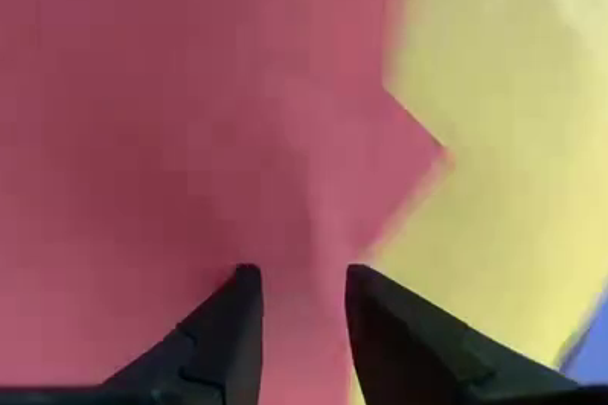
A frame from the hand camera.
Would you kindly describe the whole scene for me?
This is a blurry close-up of flat, brightly coloured surfaces. A large red area fills the left and middle, with a pointed edge jutting into a yellow area on the right, and a bit of blue shows at the lower right. Parts of a gripper reach in from the bottom edge.
vertical offset, wrist-cam image, gripper line to the red sheet @ [305, 224]
Up: 0.012 metres
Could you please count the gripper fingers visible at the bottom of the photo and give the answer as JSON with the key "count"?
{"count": 2}
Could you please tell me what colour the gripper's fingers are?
Black
I need the approach-axis distance from the fingertips to the red sheet @ [305, 224].
~0.009 metres
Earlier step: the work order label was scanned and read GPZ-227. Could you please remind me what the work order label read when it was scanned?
GPZ-227
